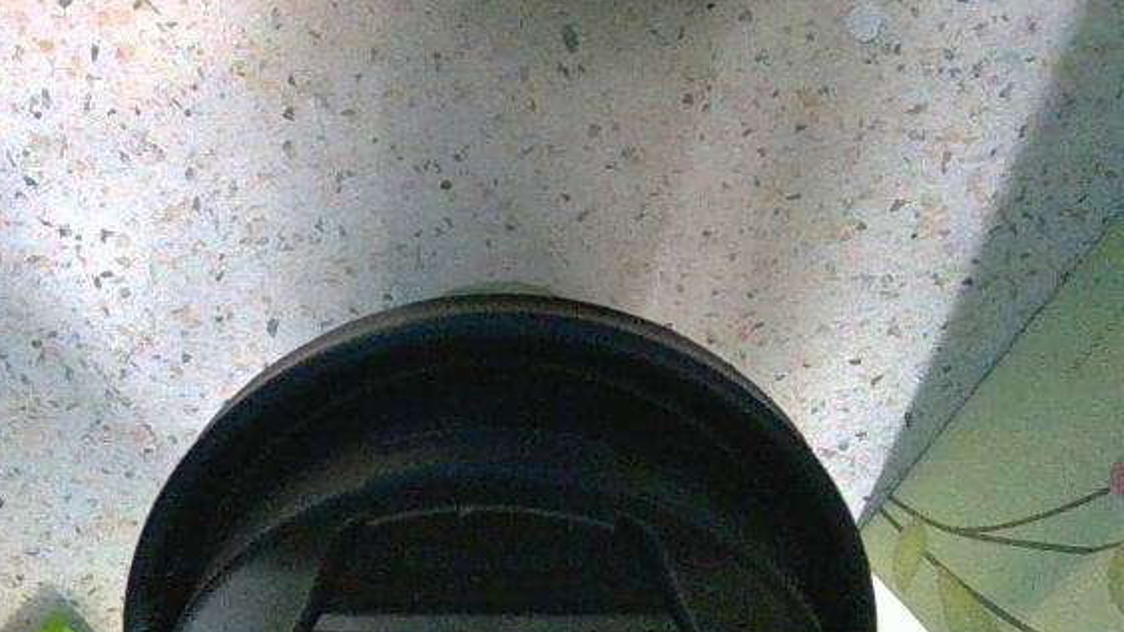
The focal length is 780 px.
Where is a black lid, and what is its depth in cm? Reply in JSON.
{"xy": [501, 589], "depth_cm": 7.6}
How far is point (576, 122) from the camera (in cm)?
17.4
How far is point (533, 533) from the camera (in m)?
0.075
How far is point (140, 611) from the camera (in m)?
0.092
